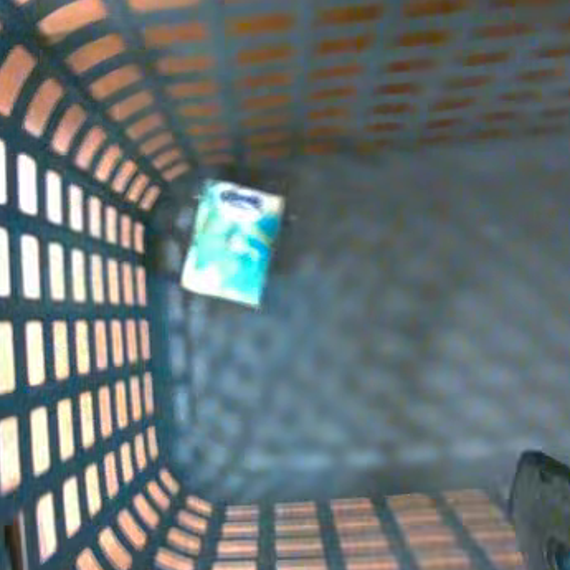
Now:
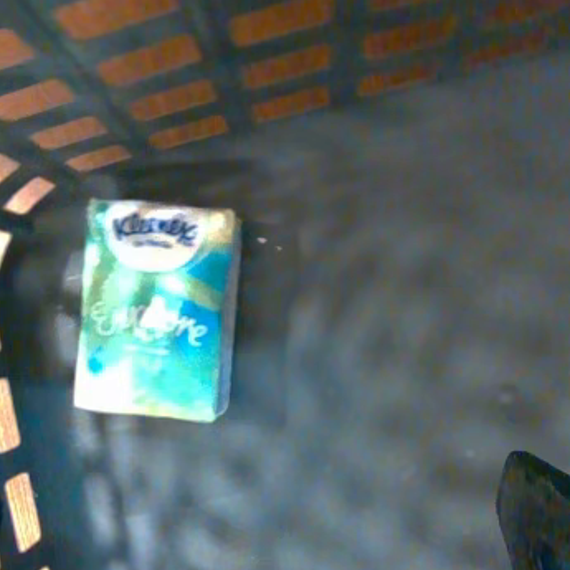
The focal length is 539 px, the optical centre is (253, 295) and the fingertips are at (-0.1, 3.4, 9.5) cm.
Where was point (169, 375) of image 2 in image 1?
[239, 277]
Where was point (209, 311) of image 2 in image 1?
[265, 247]
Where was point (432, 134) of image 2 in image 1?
[391, 176]
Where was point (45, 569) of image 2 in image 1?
[148, 372]
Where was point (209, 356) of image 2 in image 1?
[261, 270]
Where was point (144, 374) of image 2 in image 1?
[226, 274]
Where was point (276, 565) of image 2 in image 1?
[272, 396]
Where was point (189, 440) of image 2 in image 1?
[234, 321]
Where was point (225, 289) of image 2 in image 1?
[273, 237]
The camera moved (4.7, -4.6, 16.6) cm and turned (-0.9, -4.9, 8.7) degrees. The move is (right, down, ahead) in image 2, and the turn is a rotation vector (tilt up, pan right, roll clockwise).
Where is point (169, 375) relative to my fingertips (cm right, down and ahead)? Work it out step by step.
Match in image 1: (239, 277)
Lens distortion: small
Without the rotation = (239, 277) rotated by (0.9, 4.9, -8.7) degrees = (282, 267)
Shift in x = 282 - 169 = 113 px
Pixels from centre = 282 - 253 = 29 px
Depth = (focal length * move right - pixels from centre * move ahead) / shift = (539 * 4.7 - 29 * 16.6) / 113 = (2533.3 - 481.4) / 113 = 2051.9 / 113 = 18.2 cm
Right of the camera = (x - centre x) * depth / focal length = (169 - 253) * 18.2 / 539 = -2.8 cm
Down from the camera = (y - centre y) * depth / focal length = (375 - 295) * 18.2 / 539 = 2.7 cm
From the fingertips = (right, down, depth) - fingertips = (-2.8, 2.7, 18.2) - (-0.1, 3.4, 9.5) = (-2.7, -0.7, 8.7) cm
Is that point where the fingertips would close? no
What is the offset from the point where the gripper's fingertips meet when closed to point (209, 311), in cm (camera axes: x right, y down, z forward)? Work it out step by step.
Match in image 1: (265, 247)
Lens distortion: small
Without the rotation = (265, 247) rotated by (0.9, 4.9, -8.7) degrees = (303, 233)
Shift in x = 303 - 209 = 94 px
Pixels from centre = 303 - 253 = 50 px
Depth = (focal length * move right - pixels from centre * move ahead) / shift = (539 * 4.7 - 50 * 16.6) / 94 = (2533.3 - 830) / 94 = 1703.3 / 94 = 18.1 cm
Right of the camera = (x - centre x) * depth / focal length = (209 - 253) * 18.1 / 539 = -1.5 cm
Down from the camera = (y - centre y) * depth / focal length = (311 - 295) * 18.1 / 539 = 0.5 cm
From the fingertips = (right, down, depth) - fingertips = (-1.5, 0.5, 18.1) - (-0.1, 3.4, 9.5) = (-1.4, -2.9, 8.6) cm
Is that point where the fingertips would close? no
